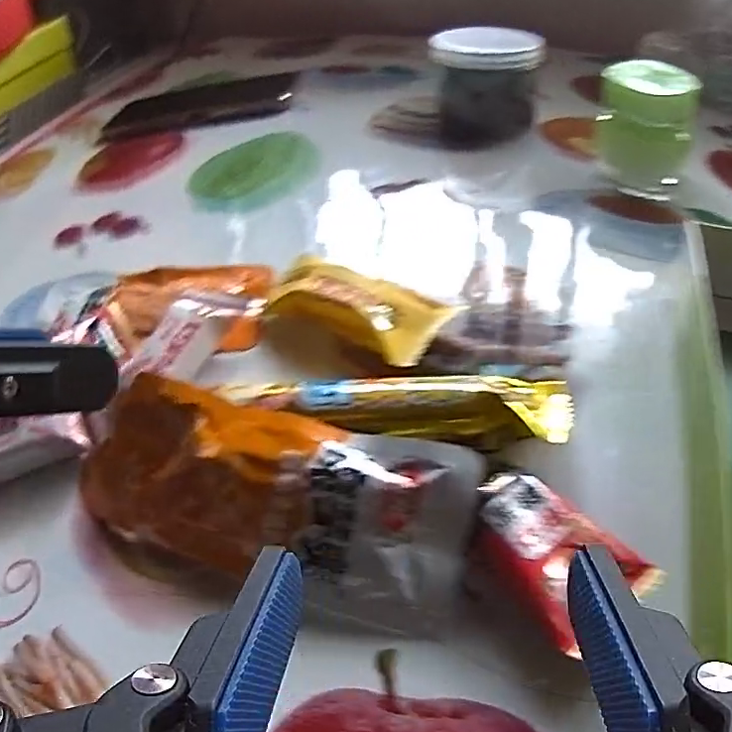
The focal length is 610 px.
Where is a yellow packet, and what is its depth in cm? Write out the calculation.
Location: (384, 318)
Edge pixels: (350, 342), (373, 277)
Span in the image = sqrt((373 - 350)**2 + (342 - 277)**2) = 69 px
Actual span ~ 2.6 cm
Depth = focal length * actual span / span in the image = 610 * 2.6 / 69 = 23.0 cm
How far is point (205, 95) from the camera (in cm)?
43.1
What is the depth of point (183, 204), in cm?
32.3
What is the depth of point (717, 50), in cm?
39.9
